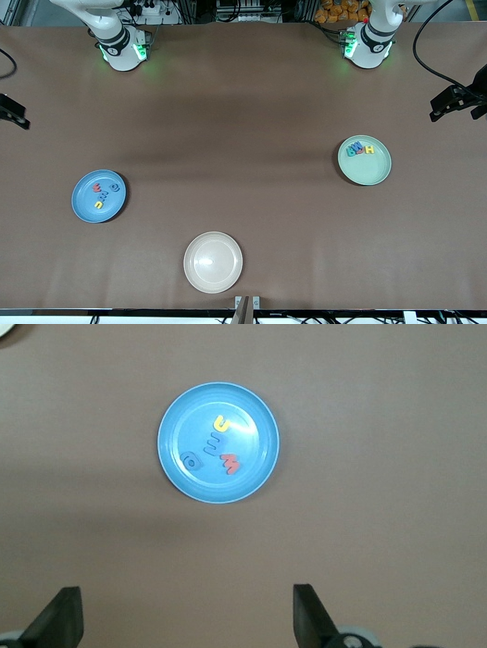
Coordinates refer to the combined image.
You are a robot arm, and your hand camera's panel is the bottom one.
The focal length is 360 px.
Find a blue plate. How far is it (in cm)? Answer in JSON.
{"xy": [192, 421], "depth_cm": 59.9}
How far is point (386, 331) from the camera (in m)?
0.58
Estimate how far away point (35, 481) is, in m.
0.62
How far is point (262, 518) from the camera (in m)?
0.61
